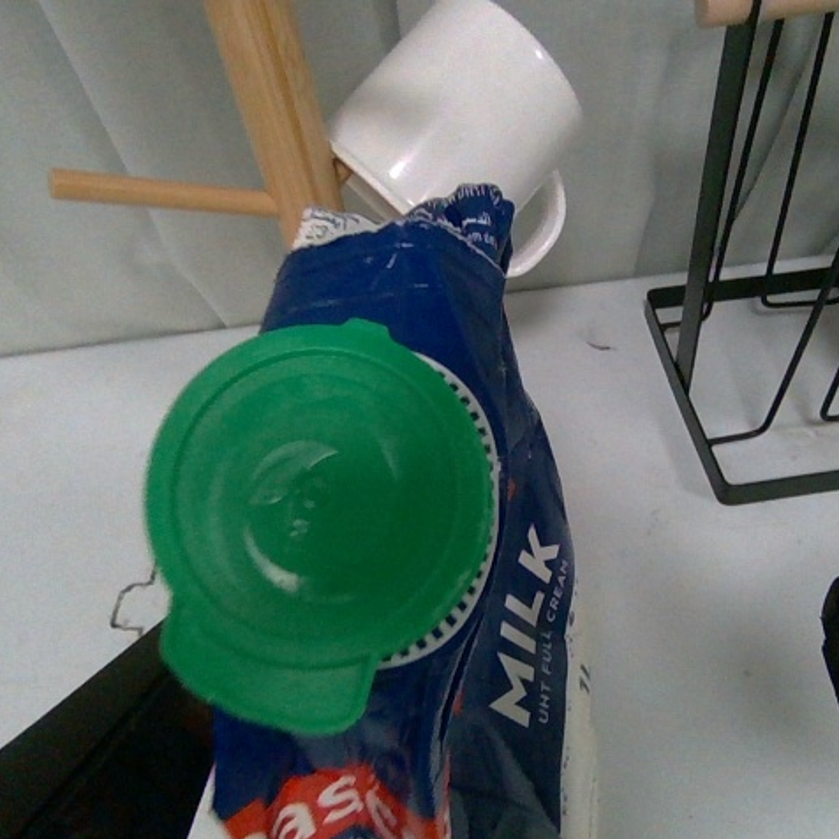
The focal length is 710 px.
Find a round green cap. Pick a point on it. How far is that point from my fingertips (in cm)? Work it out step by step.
Where the fingertips would meet: pixel (517, 582), depth ≈ 10.2 cm
Round green cap: pixel (321, 483), depth ≈ 5.8 cm
Ahead = object depth − fingertip depth = 5.8 − 10.2 = -4.4 cm
Right of the fingertips ≈ -2.0 cm
Down from the fingertips ≈ -1.7 cm
Distance = √(ahead² + right² + down²) = √((-4.4)² + (-2.0)² + (-1.7)²) = 5.1 cm
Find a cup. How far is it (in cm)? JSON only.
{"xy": [466, 104], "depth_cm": 21.1}
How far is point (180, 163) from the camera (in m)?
0.301
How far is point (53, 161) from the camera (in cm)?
30.0
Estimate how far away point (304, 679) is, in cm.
5.7
